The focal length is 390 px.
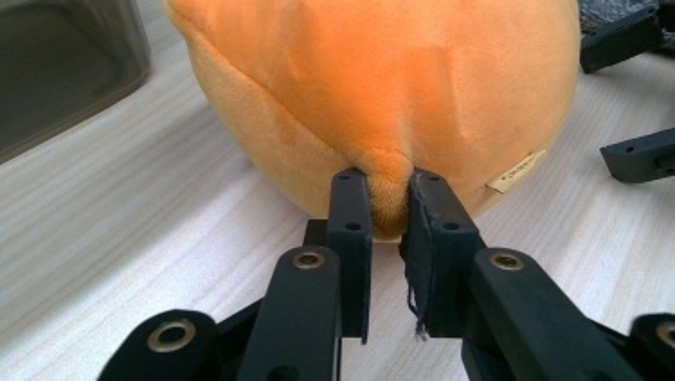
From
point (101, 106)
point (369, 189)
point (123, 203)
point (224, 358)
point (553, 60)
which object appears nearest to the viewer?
point (224, 358)

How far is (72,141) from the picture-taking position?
0.193 m

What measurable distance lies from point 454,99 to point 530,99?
0.094 feet

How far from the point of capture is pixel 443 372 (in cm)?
13.9

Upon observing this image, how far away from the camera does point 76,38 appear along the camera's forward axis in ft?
0.756

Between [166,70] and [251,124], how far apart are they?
0.136 meters

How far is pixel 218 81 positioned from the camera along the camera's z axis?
0.384 feet

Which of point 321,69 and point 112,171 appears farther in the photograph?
point 112,171

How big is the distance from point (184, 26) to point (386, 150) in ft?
0.243

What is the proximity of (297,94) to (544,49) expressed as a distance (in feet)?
0.254

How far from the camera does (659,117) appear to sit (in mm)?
214

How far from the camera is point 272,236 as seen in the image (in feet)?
0.549

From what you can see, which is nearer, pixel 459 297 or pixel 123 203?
pixel 459 297

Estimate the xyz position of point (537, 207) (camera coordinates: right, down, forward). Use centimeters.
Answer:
(9.4, 0.8, 17.9)

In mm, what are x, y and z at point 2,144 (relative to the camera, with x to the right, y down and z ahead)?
(-153, -21, 183)

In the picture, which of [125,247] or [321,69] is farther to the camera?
[125,247]

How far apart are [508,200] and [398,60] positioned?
105 mm

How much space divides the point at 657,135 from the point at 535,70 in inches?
3.75

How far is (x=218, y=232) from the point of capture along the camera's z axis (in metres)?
0.167

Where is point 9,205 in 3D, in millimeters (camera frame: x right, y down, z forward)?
(-140, 7, 172)

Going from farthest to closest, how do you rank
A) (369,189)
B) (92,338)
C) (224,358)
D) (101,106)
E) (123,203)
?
(101,106), (123,203), (92,338), (369,189), (224,358)

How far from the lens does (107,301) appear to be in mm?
150

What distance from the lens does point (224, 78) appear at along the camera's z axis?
4.50 inches
